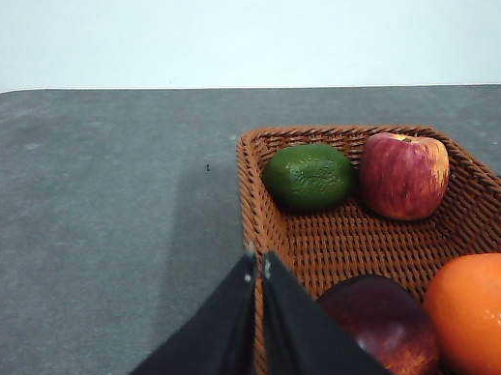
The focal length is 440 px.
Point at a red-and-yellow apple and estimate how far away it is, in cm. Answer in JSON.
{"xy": [403, 168], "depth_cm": 34.0}
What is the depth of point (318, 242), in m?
0.346
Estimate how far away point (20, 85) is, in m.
0.717
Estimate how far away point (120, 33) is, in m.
0.695
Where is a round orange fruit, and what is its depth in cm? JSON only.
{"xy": [492, 303], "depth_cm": 21.6}
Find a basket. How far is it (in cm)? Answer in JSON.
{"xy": [341, 243], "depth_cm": 34.7}
